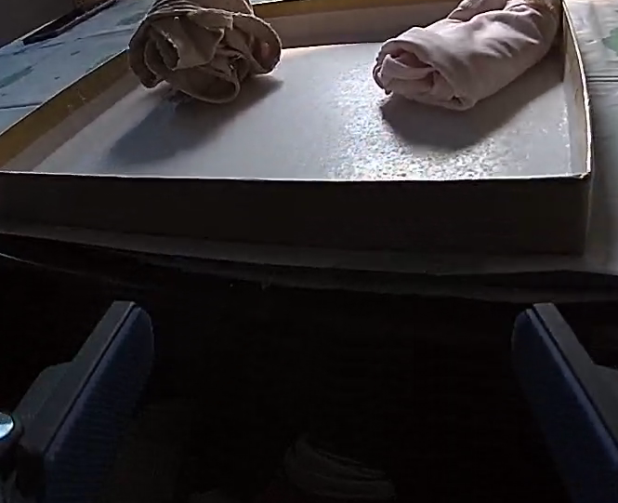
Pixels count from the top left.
Query: how much behind the shallow white tray at column 286, row 197 is the pink roll at column 471, row 57
A. 61 mm
B. 108 mm
C. 35 mm
D. 190 mm
Result: A
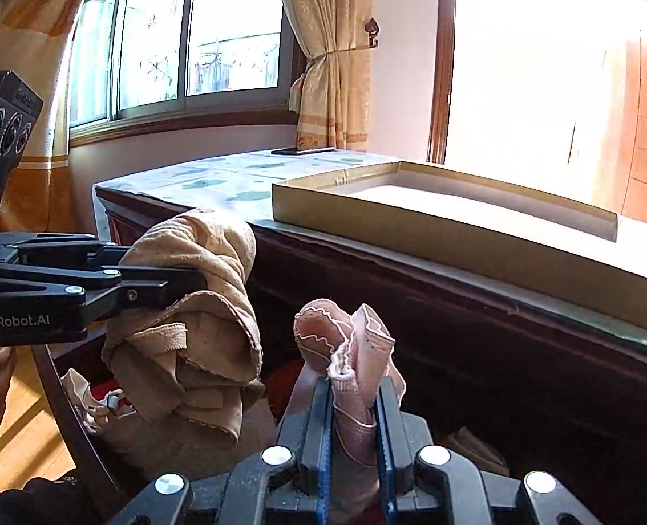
Query: how much behind the beige underwear at column 197, row 326 is point column 555, row 168
A. 302 mm
B. 1013 mm
C. 553 mm
Result: B
